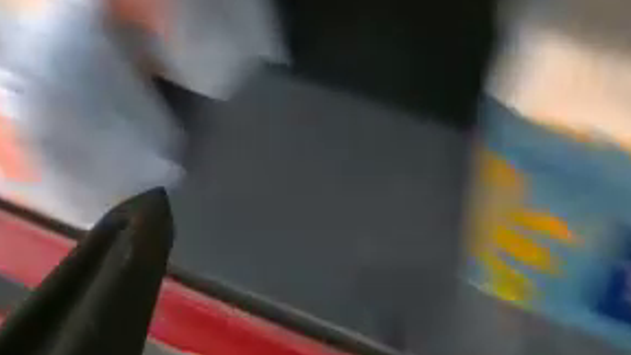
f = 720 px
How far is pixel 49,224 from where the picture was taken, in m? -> 0.372 metres
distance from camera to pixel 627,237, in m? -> 0.214 metres
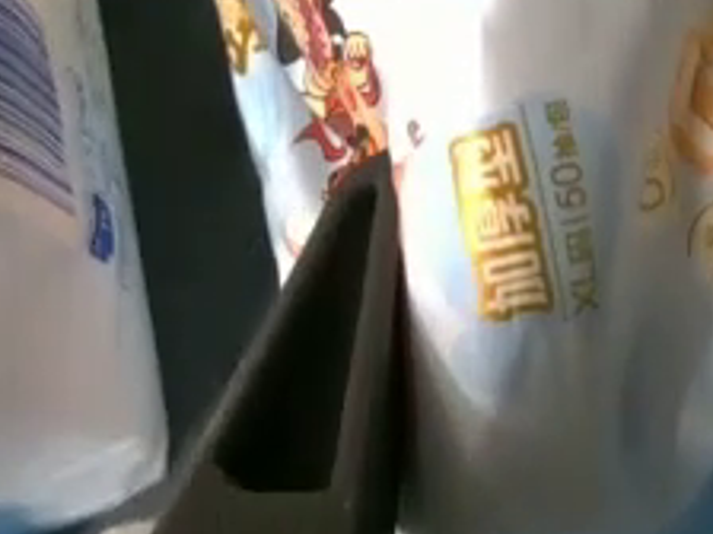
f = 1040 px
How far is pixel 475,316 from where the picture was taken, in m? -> 0.100 metres
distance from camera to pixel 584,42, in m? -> 0.096 metres
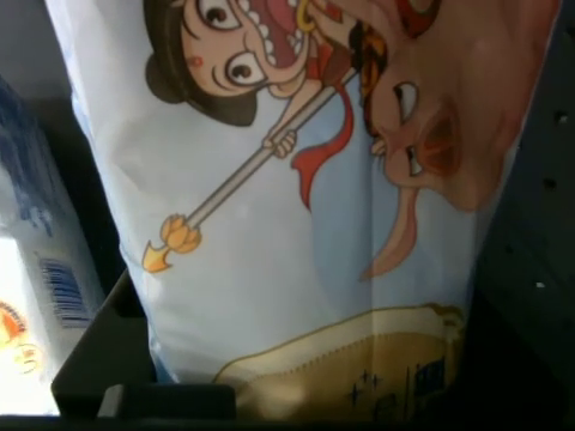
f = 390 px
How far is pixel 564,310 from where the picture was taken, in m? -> 0.239 metres
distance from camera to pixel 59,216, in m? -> 0.166 metres
